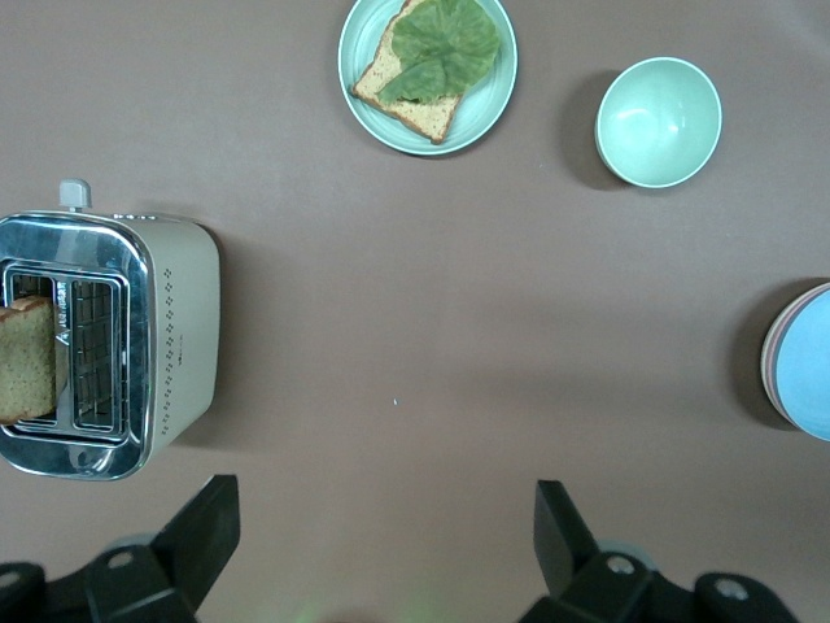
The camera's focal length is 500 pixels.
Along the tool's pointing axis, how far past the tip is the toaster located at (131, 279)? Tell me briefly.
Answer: 11.1 inches along the approach axis.
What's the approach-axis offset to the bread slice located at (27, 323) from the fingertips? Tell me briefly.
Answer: About 10.8 inches.
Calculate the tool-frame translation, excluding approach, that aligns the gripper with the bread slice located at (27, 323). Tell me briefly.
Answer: Move 13.1 inches left and 1.3 inches up.
